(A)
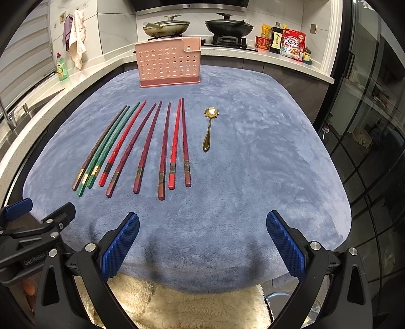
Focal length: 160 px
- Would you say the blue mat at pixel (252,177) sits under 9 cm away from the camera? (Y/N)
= N
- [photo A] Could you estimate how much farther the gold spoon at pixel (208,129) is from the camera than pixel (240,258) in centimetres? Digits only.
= 12.7
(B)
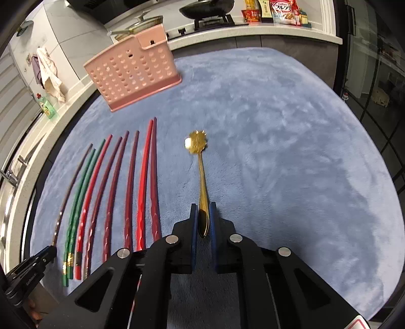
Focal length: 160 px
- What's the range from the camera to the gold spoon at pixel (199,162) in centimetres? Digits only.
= 16.3
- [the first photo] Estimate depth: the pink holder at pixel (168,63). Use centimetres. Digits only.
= 35.2
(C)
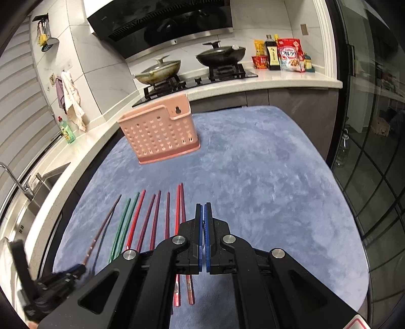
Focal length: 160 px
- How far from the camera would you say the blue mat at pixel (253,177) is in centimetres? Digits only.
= 30.2
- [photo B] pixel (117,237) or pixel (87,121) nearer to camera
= pixel (117,237)
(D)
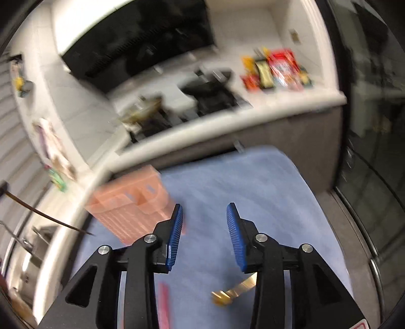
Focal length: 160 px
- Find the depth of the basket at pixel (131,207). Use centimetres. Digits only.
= 26.9
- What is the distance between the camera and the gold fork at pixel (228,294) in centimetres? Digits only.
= 19.7
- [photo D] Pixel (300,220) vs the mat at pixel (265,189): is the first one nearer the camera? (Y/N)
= Y
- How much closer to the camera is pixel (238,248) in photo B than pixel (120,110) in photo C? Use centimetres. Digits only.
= 82.5
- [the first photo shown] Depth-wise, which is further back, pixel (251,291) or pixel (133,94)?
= pixel (133,94)
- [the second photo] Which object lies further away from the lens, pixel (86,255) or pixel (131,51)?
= pixel (131,51)
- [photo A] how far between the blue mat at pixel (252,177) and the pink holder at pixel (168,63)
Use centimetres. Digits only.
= 37.5
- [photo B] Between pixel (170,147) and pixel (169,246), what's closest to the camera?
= pixel (169,246)
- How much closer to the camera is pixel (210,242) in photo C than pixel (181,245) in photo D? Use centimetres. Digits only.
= 22.9
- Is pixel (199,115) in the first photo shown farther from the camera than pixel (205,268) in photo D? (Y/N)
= Y
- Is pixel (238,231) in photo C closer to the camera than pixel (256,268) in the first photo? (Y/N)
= N
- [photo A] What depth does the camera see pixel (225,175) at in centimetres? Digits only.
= 21.1
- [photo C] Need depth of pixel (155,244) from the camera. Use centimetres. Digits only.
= 24.0
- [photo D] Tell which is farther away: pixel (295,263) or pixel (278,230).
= pixel (278,230)
